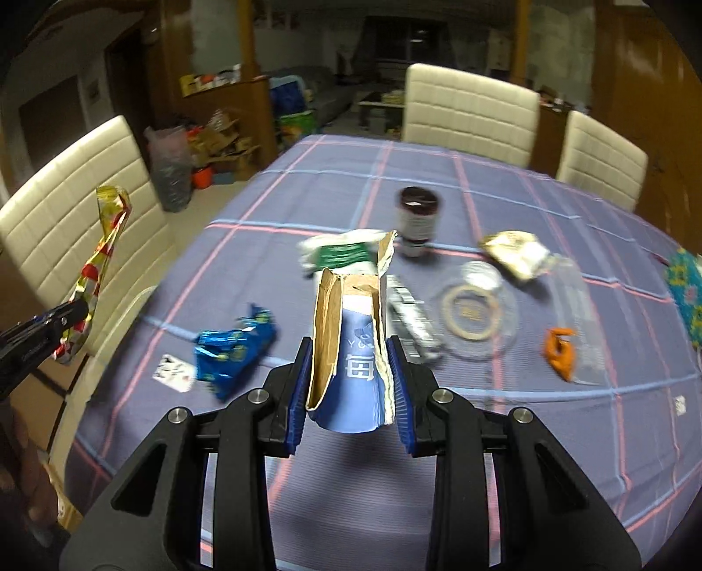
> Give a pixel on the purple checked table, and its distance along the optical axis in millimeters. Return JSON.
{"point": [438, 176], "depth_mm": 431}
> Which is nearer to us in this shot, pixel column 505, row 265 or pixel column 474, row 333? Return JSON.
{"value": "pixel column 474, row 333"}
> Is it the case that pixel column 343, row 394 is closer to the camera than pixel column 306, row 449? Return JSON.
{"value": true}
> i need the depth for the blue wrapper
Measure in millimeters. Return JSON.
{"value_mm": 174}
